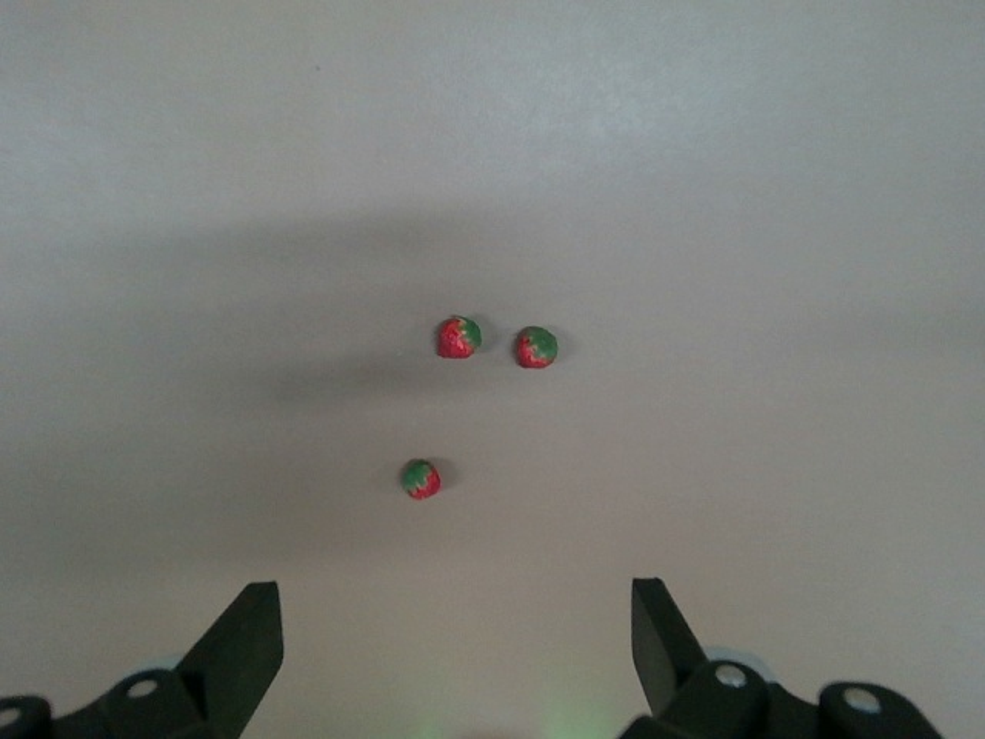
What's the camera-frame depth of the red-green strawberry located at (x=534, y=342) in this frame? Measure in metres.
0.469
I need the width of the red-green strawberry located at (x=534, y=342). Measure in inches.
1.2
